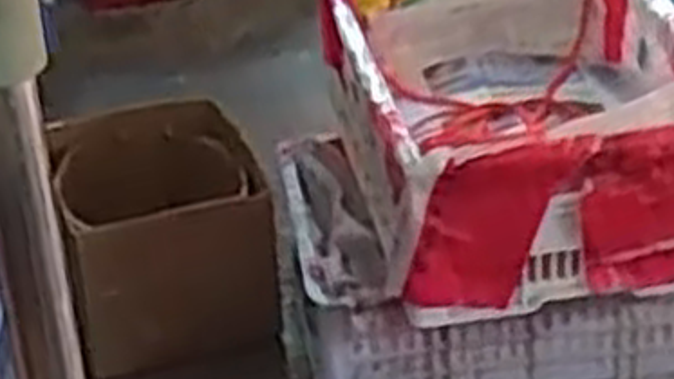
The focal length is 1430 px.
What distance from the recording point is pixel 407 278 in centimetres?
131.6

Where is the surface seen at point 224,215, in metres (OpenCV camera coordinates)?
(-0.121, 0.028, 1.538)

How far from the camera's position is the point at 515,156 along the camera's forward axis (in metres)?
1.25

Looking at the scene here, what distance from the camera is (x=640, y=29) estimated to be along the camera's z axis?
1548mm

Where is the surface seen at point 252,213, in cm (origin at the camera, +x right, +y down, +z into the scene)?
(-9.2, 2.6, 153.7)

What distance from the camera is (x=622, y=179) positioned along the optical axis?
128.7cm

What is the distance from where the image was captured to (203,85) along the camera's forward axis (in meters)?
2.40

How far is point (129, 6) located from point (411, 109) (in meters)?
1.24

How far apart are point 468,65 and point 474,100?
0.08 metres

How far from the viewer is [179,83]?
2.46m

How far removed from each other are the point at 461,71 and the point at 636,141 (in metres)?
0.41

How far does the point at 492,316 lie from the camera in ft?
4.55

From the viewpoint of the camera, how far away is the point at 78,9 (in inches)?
103.40

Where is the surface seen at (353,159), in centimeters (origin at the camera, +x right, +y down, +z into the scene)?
(1.8, -3.3, 161.2)

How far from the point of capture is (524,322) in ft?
4.77

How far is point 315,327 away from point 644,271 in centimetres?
34.7

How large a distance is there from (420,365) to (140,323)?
1.112ft
